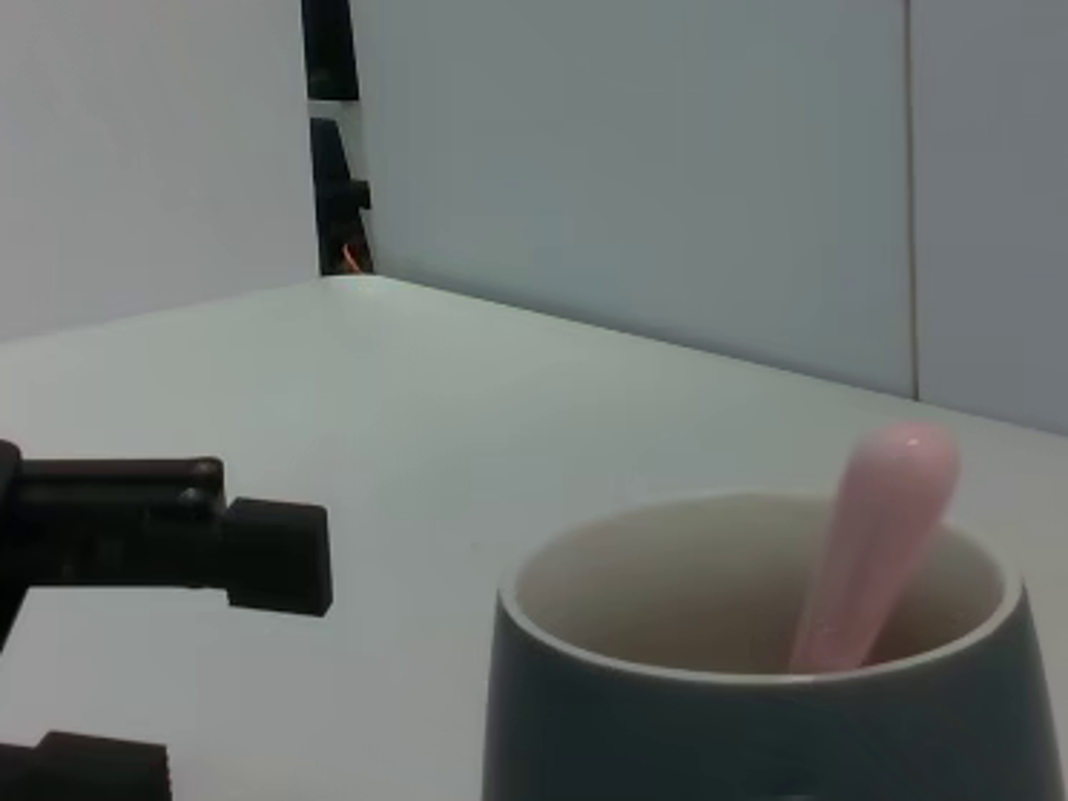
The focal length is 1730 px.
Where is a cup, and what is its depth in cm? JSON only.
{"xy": [776, 776], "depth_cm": 23.2}
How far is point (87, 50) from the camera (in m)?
0.838
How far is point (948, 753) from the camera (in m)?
0.234
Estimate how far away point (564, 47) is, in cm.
78.1
